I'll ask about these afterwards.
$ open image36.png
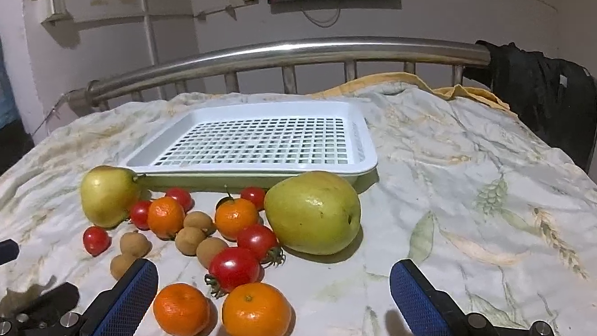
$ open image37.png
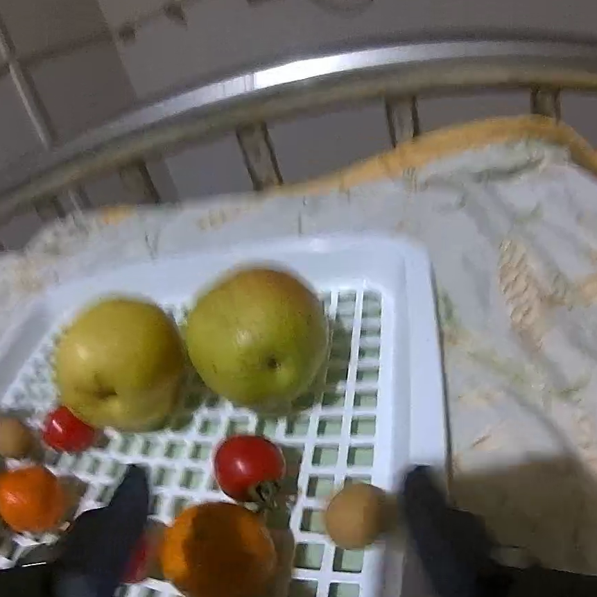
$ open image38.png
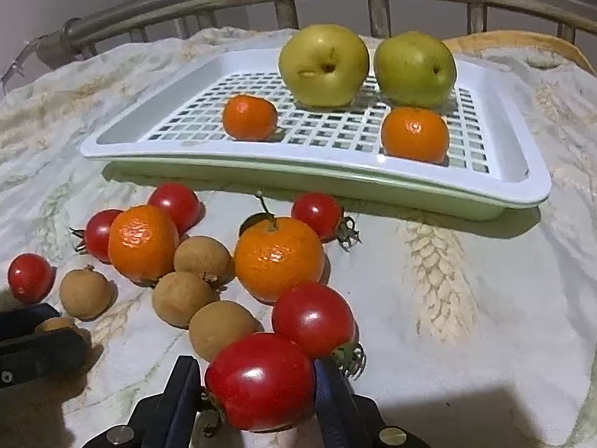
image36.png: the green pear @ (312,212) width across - 7.2 cm.
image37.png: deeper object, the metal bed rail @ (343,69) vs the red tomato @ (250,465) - The metal bed rail.
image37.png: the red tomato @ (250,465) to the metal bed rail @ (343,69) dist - 32.3 cm.
